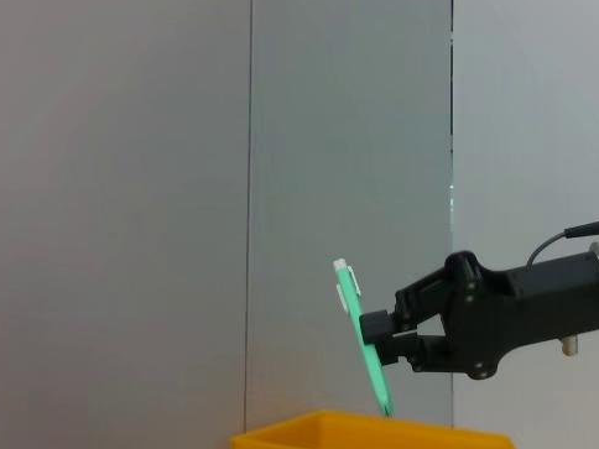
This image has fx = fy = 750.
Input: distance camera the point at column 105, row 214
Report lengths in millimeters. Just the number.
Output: 526
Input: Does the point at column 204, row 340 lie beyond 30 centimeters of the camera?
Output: yep
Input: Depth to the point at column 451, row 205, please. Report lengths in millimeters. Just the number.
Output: 983
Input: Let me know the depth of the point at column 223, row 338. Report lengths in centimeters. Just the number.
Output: 62.4
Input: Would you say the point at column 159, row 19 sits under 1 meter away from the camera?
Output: yep
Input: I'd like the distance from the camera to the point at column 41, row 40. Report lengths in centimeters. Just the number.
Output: 48.5
